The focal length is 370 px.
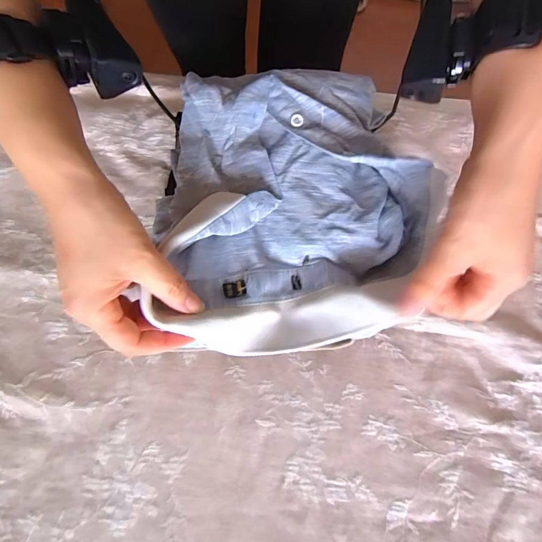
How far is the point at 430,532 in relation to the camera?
36.0 centimetres

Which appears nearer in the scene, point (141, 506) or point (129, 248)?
point (129, 248)

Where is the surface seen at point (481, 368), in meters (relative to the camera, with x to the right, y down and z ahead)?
(0.214, 0.096, 0.395)

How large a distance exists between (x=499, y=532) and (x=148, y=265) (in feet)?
1.253

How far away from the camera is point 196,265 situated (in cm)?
28.9

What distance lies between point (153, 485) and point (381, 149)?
0.365 metres

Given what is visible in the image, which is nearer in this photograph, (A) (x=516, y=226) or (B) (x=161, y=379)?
(A) (x=516, y=226)

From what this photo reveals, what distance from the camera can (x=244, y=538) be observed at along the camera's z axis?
35.7 cm

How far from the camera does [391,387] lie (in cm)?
39.0

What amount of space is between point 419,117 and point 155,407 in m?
0.451

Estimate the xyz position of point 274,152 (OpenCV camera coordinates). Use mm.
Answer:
(3, -101, 304)

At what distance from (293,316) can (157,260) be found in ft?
0.373

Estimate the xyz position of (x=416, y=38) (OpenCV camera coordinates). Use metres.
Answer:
(0.106, -0.170, 0.253)

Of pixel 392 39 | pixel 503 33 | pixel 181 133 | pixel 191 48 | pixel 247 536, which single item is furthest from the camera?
pixel 392 39

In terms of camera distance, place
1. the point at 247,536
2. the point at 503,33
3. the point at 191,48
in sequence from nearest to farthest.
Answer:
the point at 503,33 → the point at 247,536 → the point at 191,48

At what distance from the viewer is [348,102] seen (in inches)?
12.73

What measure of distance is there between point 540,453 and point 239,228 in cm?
35.6

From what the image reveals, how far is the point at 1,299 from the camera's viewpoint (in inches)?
15.49

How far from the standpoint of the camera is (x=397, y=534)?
360mm

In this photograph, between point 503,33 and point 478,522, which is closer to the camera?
point 503,33

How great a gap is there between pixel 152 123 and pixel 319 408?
0.388 meters

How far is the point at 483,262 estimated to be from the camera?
231 mm

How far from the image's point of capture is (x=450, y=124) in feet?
1.503
